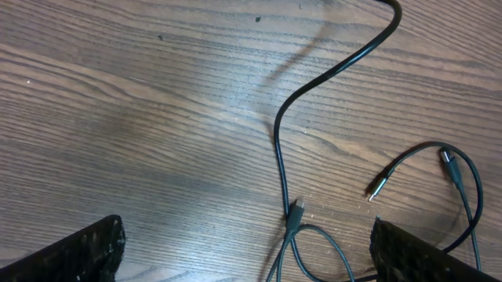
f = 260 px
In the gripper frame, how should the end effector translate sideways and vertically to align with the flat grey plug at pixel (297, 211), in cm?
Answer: Aligning the claw with the flat grey plug at pixel (297, 211) in the gripper's own frame takes 4.6 centimeters to the right and 10.2 centimeters down.
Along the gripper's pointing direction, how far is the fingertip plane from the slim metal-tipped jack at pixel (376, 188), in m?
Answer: Looks like 0.148 meters.
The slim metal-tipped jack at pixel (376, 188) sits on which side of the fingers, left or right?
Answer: Right.
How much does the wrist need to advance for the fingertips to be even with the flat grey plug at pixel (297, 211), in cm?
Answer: Around 12.7 centimeters forward.
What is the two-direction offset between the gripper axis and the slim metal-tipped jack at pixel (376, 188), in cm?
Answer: Go 13.2 centimeters to the right and 9.0 centimeters down.
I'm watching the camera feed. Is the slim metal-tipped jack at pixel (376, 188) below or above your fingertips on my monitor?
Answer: The slim metal-tipped jack at pixel (376, 188) appears above the fingertips in the image.
